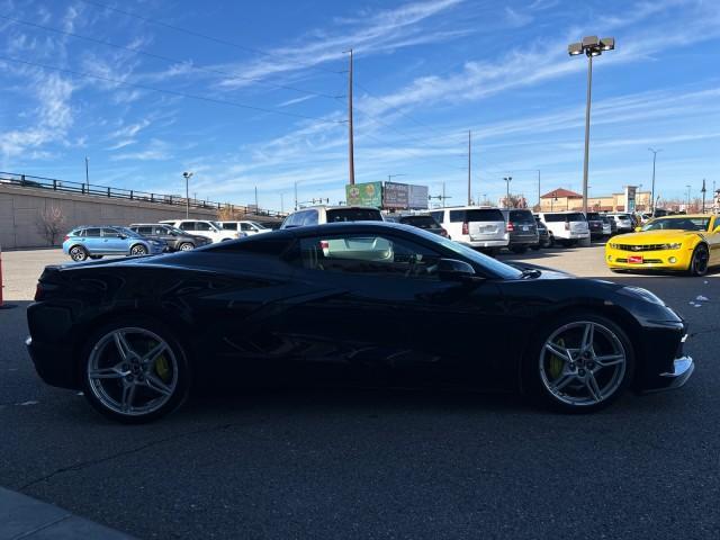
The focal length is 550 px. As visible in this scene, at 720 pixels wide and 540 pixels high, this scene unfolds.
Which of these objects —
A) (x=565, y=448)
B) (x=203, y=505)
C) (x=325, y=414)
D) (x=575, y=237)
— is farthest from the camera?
(x=575, y=237)

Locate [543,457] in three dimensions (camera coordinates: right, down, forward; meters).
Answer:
(1.05, 1.07, 3.14)

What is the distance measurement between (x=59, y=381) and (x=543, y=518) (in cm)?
323

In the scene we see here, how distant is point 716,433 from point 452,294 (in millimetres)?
1817

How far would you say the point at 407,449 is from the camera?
10.8 feet

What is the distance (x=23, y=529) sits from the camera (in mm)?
2441

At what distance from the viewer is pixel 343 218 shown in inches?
458

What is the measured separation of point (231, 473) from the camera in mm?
3045

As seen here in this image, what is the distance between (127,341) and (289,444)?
1.36 metres

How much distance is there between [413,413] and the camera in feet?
12.8

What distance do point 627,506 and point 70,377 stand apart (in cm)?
350

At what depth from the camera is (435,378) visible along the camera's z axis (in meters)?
3.71

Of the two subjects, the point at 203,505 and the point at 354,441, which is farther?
the point at 354,441

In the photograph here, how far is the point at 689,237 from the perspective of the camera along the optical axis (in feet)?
38.3

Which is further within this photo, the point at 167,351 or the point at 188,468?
the point at 167,351

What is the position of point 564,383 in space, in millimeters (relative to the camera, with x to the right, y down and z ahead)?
(1384, 767, 3738)

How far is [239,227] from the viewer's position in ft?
98.7

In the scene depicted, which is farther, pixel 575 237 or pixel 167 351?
pixel 575 237

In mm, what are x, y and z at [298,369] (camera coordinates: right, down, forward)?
(-416, 676, 3744)

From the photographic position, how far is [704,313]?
24.1ft

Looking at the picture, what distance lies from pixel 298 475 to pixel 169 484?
684 mm

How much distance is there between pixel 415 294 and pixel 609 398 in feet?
4.89

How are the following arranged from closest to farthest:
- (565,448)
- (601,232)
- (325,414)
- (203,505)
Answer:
1. (203,505)
2. (565,448)
3. (325,414)
4. (601,232)
